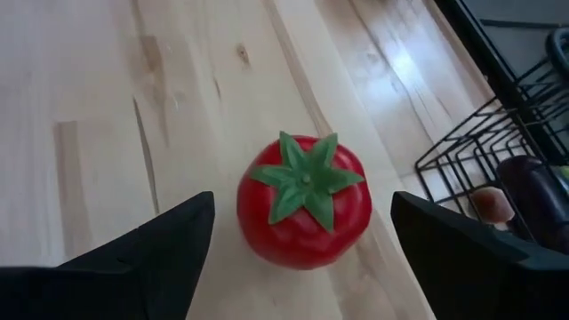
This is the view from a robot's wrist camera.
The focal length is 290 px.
[request] Can you tell how far the red tomato seen at 303,211 is from the camera? Round it. Use a full sentence.
[reply] Seen from the camera, the red tomato seen at 303,211 lies at a depth of 12 centimeters.
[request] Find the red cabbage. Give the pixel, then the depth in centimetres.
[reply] I can't answer that: there isn't a red cabbage in the photo.
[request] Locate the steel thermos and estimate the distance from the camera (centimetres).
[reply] I can't spot any steel thermos.
